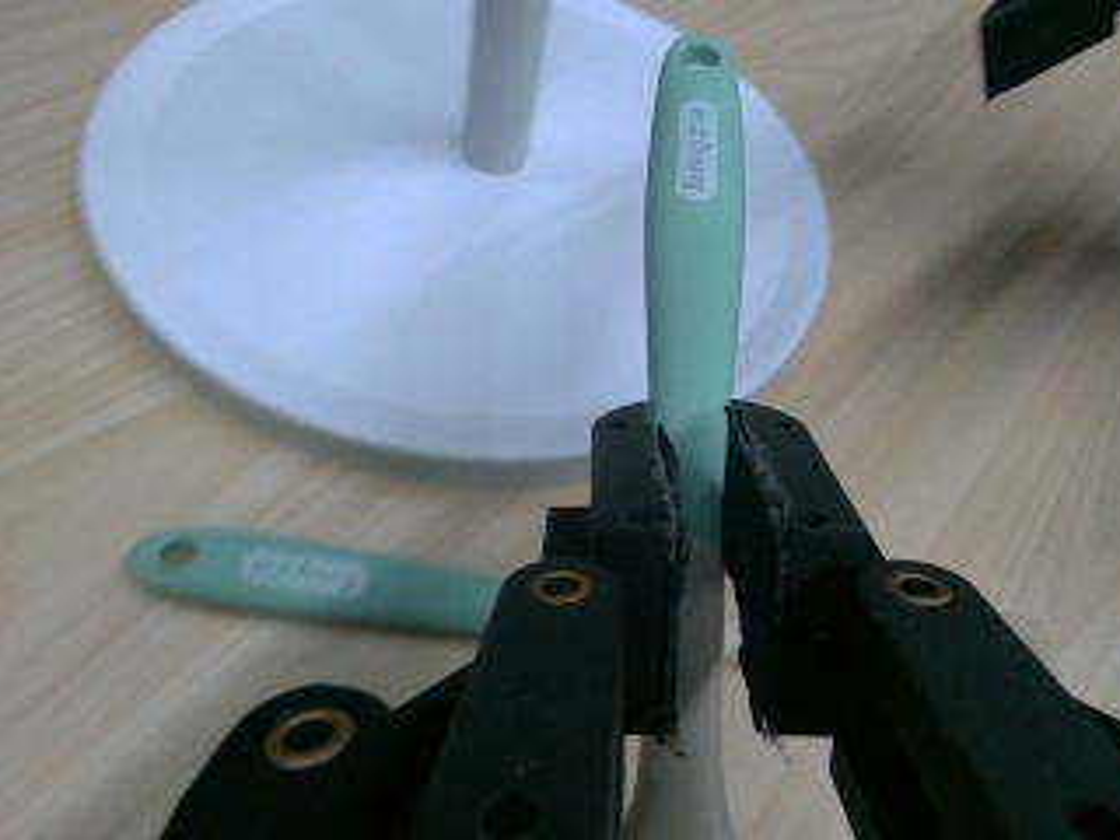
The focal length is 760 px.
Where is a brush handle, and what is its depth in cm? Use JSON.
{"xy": [306, 579], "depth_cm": 14.9}
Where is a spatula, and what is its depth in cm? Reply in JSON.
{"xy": [691, 211], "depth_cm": 11.1}
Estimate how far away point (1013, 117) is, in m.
0.329
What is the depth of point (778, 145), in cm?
25.9
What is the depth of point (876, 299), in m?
0.244
